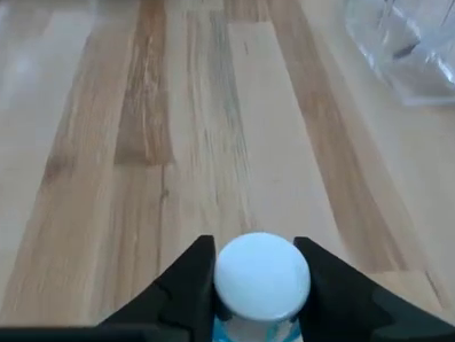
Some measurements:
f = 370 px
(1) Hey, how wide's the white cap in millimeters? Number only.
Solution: 22
